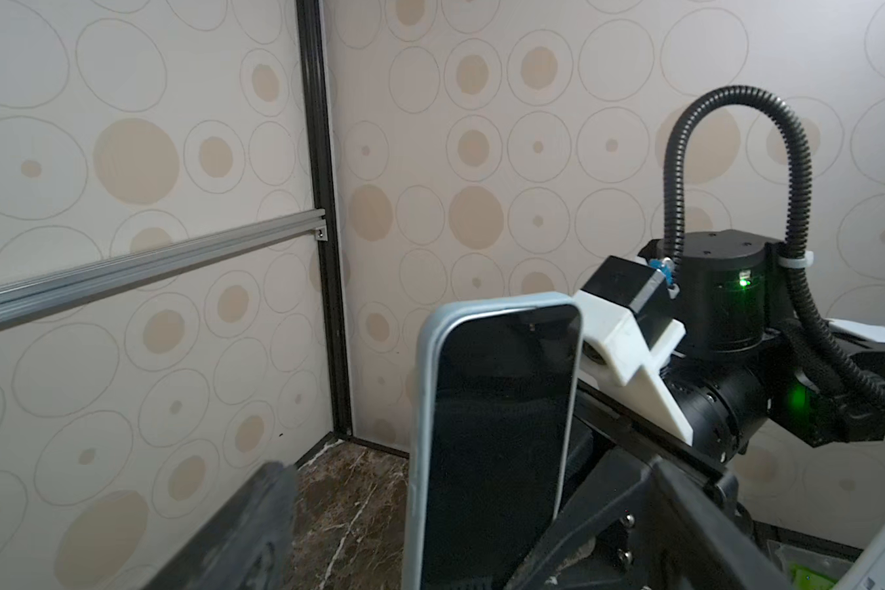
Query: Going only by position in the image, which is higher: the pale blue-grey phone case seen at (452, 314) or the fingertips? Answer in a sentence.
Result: In the image, the pale blue-grey phone case seen at (452, 314) appears higher than the fingertips.
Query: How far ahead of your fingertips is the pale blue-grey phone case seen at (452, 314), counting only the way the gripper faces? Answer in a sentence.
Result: Measured along the approach axis, the fingertips are short of the pale blue-grey phone case seen at (452, 314) by 6.1 cm.
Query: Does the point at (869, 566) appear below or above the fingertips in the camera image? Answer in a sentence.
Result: The point at (869, 566) appears below the fingertips in the camera image.
